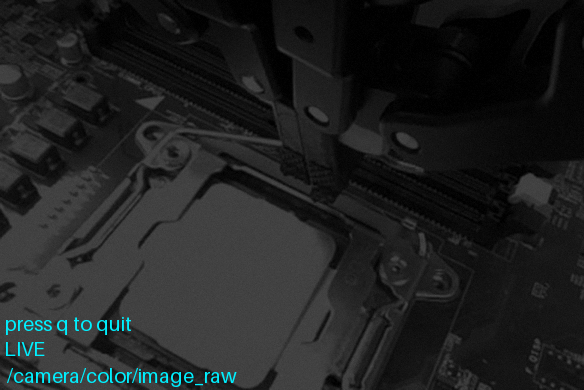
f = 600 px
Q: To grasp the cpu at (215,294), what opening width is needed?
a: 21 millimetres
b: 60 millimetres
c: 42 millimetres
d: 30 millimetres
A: c
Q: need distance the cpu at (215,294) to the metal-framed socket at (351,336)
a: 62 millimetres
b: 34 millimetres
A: b
